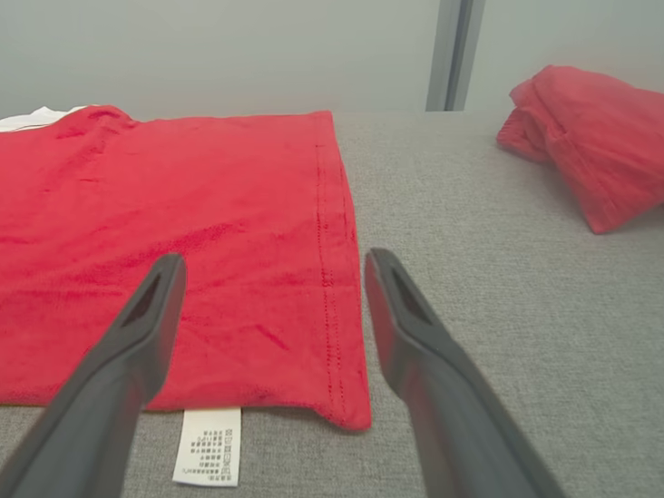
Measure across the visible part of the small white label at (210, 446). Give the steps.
Real size ≈ 2.5 cm
Edge pixels: (179, 445), (240, 448)
Size in pixels = √((240 − 179)² + (448 − 445)²) = 61 px
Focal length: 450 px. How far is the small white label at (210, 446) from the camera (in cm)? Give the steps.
Depth = focal length × real size / size in pixels = 450 × 2.5 / 61 = 18.4 cm
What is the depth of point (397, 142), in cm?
39.5
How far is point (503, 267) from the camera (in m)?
0.253
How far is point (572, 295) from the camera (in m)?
0.235
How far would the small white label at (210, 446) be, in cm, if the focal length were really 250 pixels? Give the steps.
Depth = focal length × real size / size in pixels = 250 × 2.5 / 61 = 10.2 cm
